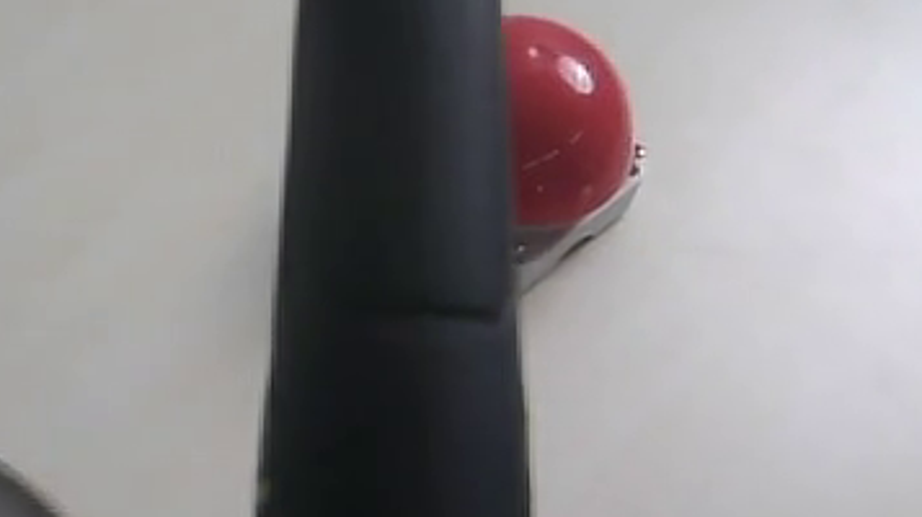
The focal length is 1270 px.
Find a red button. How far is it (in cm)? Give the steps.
Location: (569, 104)
Endpoints: (564, 28), (578, 219)
Size in pixels = √((578 − 564)² + (219 − 28)²) = 192 px
Actual size ≈ 7.1 cm
Depth = focal length × actual size ÷ size in pixels = 1270 × 7.1 ÷ 192 = 47.0 cm
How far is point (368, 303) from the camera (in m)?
0.095
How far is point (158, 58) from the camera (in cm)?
53.2
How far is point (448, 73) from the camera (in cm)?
10.5
